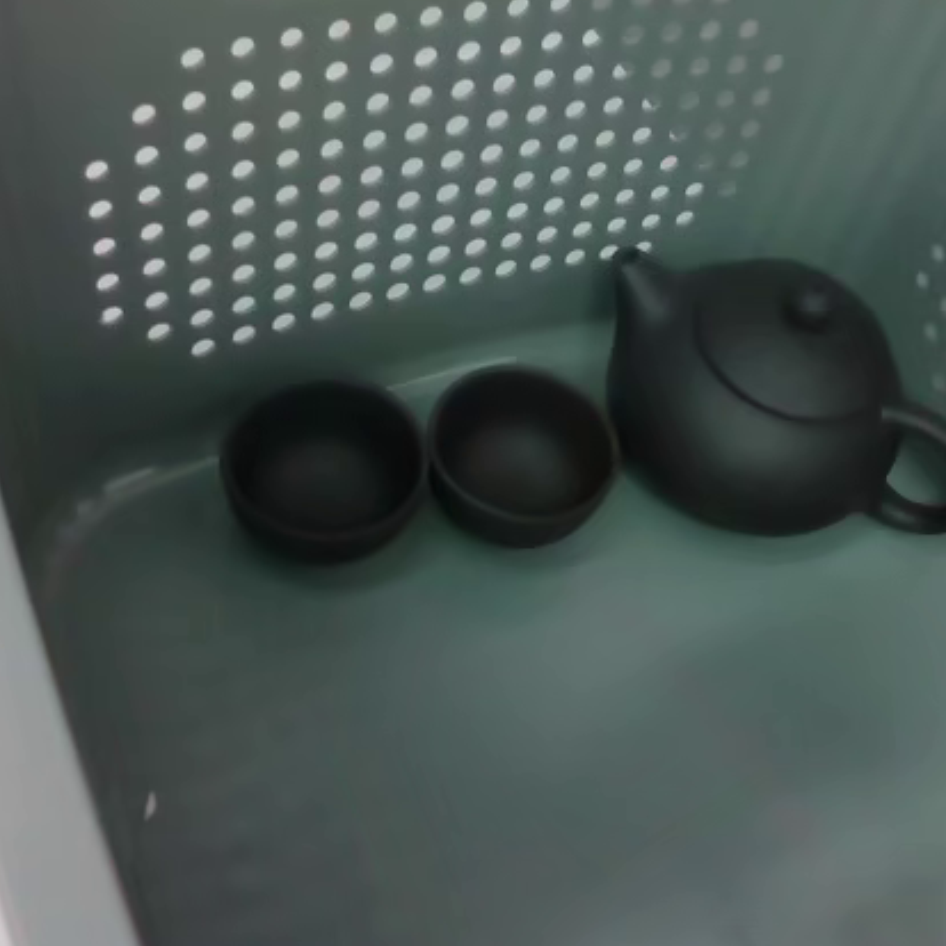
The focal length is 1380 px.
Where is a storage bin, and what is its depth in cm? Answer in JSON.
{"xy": [659, 739], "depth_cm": 33.4}
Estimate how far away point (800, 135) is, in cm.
36.4
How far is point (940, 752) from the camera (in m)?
0.350
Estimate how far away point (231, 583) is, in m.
0.331
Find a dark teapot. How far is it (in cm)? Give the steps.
Pixel: (759, 410)
Edge pixels: (608, 388), (916, 405)
Apparent size = sqrt((916 - 608)^2 + (405 - 388)^2) = 308 px
Actual size: about 8.2 cm
Depth = focal length * actual size / apparent size = 1380 * 8.2 / 308 = 36.7 cm
